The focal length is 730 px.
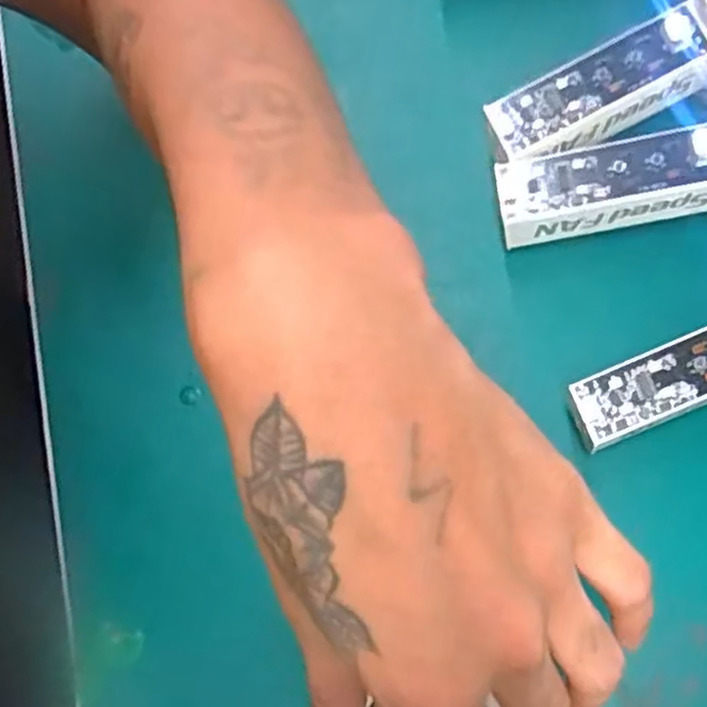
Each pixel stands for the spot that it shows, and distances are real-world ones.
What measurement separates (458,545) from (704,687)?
0.176 m

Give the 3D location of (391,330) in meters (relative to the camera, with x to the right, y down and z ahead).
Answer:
(0.009, -0.004, 0.164)

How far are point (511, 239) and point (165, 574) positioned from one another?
210 millimetres

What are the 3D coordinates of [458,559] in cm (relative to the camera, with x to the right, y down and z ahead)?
(2.4, 4.8, 16.2)

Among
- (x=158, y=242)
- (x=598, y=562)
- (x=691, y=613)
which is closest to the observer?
(x=598, y=562)

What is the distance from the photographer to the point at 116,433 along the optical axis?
0.339m

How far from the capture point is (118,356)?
340 mm

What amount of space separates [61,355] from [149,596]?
111mm

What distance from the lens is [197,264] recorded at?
17.7cm

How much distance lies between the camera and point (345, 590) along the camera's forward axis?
6.37 inches

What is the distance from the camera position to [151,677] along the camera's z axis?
308mm

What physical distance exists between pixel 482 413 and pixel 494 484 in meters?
0.017

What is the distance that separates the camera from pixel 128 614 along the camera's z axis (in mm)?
319

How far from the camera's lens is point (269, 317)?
16.4 cm

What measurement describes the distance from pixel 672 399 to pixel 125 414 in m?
0.231

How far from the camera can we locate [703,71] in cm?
31.5

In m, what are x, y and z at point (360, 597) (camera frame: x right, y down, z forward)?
(0.002, 0.056, 0.161)

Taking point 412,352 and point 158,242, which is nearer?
point 412,352

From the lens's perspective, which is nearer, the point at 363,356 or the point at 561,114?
the point at 363,356

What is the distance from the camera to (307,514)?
164 mm

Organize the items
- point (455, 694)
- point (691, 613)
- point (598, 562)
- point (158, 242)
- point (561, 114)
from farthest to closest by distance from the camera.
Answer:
1. point (158, 242)
2. point (561, 114)
3. point (691, 613)
4. point (598, 562)
5. point (455, 694)

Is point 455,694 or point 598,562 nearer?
point 455,694

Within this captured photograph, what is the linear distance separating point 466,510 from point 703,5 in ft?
0.814
